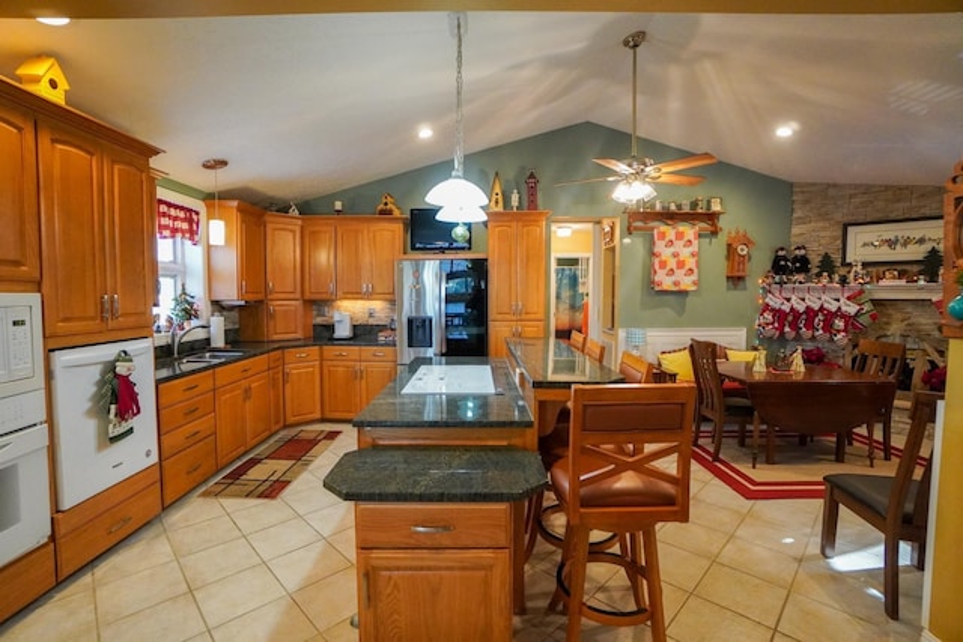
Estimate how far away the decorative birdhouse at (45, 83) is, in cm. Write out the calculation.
Opposite edges: (19, 65), (69, 89)
Actual size ≈ 24.4 cm
Size in the image = sqrt((69 - 19)^2 + (89 - 65)^2) = 55 px
Focal length ≈ 430 px
Depth = focal length * actual size / size in the image = 430 * 24.4 / 55 = 190.8 cm
